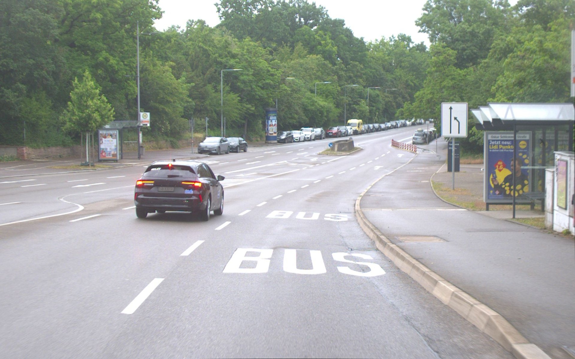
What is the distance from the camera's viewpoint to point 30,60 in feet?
230

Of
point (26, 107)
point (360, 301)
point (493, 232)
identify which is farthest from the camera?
point (26, 107)

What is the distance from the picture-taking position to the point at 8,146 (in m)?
69.8

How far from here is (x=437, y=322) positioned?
9.78 metres

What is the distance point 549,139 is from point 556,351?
17423 mm

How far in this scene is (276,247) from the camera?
17706 mm

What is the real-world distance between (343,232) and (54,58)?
52.4 meters

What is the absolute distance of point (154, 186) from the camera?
23339 mm

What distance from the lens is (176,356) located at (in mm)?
7814

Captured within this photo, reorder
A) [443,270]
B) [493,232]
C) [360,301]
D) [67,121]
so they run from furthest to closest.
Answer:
[67,121]
[493,232]
[443,270]
[360,301]

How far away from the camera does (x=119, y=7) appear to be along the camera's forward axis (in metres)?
77.8

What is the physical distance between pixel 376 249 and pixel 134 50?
62094 mm

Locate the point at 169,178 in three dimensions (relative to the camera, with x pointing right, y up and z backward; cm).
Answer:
(-264, -7, -2326)

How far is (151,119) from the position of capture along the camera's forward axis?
253 feet

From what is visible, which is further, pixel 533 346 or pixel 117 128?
pixel 117 128

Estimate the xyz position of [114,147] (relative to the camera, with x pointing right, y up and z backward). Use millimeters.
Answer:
(-11723, 1933, -70468)

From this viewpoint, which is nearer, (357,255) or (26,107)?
(357,255)

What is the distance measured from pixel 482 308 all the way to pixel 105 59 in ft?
230

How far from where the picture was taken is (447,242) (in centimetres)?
1710

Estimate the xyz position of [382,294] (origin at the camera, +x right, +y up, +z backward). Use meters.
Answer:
(1.13, -1.36, -11.90)

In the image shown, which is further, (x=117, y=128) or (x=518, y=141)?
(x=117, y=128)

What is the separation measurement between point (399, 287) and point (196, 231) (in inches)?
336

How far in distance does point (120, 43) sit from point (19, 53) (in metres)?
10.5
